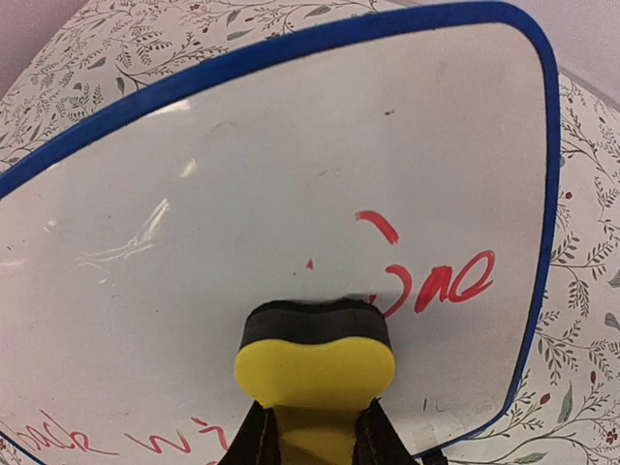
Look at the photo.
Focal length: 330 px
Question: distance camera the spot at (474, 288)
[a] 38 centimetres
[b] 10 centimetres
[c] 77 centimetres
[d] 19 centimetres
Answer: [b] 10 centimetres

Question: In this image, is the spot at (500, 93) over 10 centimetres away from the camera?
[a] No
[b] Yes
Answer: [a] No

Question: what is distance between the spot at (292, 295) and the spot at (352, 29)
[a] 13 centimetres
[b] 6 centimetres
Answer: [b] 6 centimetres

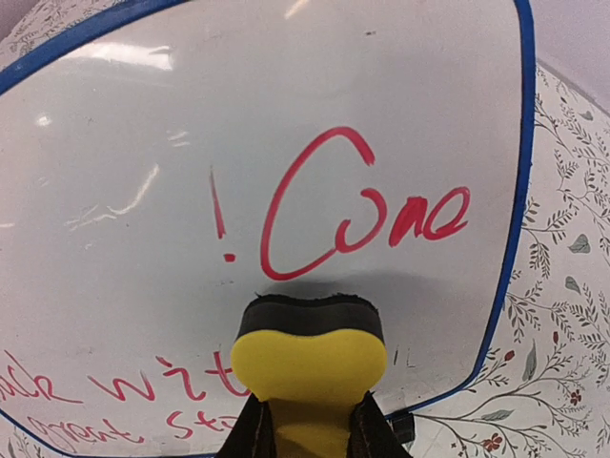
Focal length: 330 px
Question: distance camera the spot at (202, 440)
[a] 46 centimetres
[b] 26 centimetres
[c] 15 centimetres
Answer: [c] 15 centimetres

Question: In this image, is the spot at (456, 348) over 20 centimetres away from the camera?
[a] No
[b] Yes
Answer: [a] No

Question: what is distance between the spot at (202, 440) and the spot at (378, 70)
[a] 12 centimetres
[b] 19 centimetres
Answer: [b] 19 centimetres

